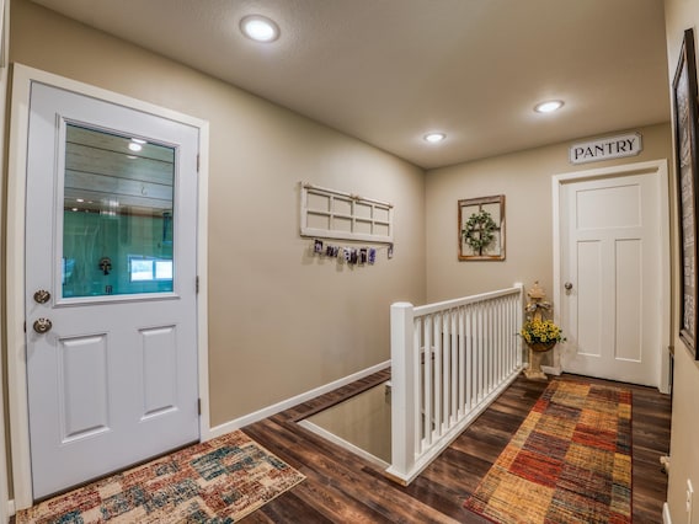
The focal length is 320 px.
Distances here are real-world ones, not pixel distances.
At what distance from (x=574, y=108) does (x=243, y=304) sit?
10.0 ft

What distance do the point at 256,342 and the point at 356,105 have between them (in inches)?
79.8

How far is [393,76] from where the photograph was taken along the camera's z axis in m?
2.18

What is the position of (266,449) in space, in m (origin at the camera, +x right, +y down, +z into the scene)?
(-0.52, 1.19, 2.04)

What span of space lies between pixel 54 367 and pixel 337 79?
2344 millimetres

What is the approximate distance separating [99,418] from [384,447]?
2.27m

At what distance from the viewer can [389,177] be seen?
3.73 m

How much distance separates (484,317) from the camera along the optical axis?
267cm

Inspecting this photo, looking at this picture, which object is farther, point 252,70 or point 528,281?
point 528,281

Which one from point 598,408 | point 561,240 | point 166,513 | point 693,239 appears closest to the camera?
point 693,239

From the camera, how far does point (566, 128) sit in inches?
117

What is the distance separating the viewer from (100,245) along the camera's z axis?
1.83m

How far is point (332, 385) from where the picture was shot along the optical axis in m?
2.96

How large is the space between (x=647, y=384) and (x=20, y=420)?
180 inches

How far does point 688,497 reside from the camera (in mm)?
1012

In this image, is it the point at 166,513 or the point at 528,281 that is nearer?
the point at 166,513

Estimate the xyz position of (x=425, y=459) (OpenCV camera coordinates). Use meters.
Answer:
(0.45, 1.16, 1.87)

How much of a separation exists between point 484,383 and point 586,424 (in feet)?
2.36

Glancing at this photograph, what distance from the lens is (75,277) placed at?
68.8 inches

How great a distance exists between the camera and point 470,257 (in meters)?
3.92

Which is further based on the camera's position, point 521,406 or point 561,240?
point 561,240

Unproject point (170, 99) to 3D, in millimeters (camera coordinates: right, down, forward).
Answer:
(-1118, -1022, 2047)

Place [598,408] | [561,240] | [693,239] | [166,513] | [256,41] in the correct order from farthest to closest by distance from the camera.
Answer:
[561,240]
[598,408]
[256,41]
[166,513]
[693,239]
